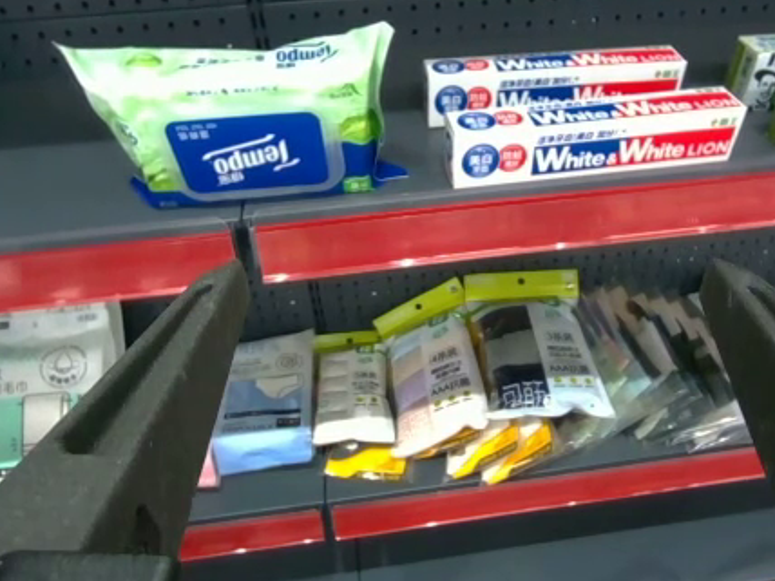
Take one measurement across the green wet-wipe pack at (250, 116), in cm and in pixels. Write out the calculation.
True span ≈ 16.7 cm
Edges: (109, 126), (379, 107)
Span in the image = √((379 - 109)² + (126 - 107)²) = 271 px
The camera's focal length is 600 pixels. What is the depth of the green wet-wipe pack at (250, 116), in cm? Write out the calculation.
Depth = focal length · true span / span in the image = 600 · 16.7 / 271 = 37.0 cm
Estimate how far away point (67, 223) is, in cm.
41.0
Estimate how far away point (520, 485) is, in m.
0.69
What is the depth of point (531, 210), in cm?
41.5
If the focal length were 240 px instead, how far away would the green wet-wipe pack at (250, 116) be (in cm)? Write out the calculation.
Depth = focal length · true span / span in the image = 240 · 16.7 / 271 = 14.8 cm
